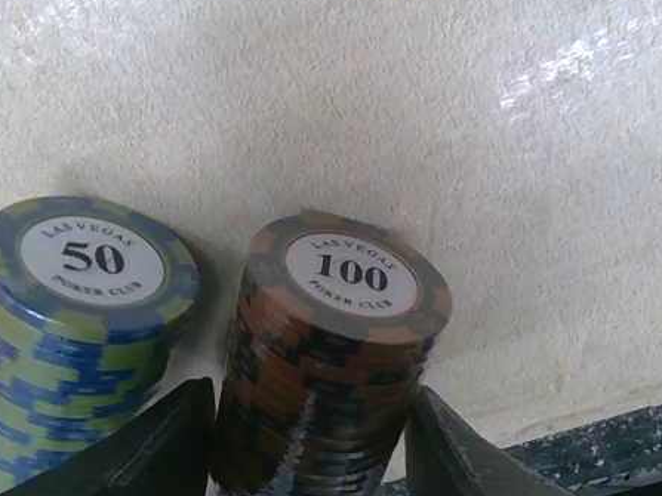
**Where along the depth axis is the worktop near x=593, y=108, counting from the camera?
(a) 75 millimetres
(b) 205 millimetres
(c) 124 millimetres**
(c)

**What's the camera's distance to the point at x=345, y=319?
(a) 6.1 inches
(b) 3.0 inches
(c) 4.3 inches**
(c)

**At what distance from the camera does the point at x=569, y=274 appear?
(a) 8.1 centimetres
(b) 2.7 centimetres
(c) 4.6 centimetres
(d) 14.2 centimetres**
(d)

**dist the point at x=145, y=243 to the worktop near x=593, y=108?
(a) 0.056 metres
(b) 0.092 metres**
(b)

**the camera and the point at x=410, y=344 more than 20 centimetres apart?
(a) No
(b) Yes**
(a)

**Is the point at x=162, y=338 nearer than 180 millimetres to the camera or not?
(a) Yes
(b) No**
(a)

